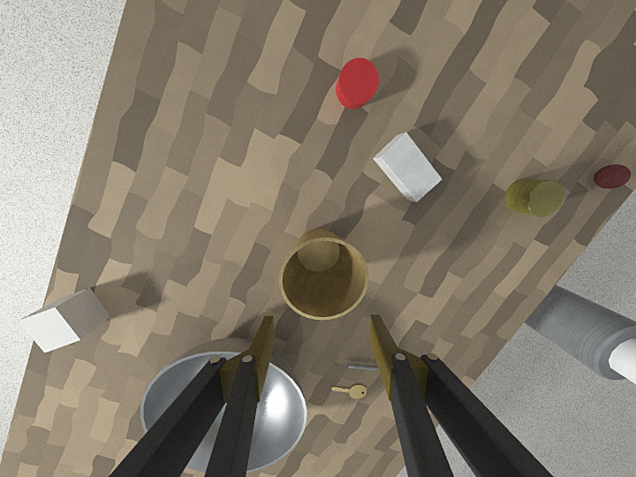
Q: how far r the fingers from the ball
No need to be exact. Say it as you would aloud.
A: Fourteen inches
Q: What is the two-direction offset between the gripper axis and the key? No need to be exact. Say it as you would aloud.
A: Right: two inches / down: eight inches
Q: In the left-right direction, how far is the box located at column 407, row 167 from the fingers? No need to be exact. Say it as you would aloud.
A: Right: three inches
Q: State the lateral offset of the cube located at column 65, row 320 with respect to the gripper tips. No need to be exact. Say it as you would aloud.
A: Left: ten inches
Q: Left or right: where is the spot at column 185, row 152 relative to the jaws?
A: Left
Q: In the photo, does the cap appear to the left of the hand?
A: No
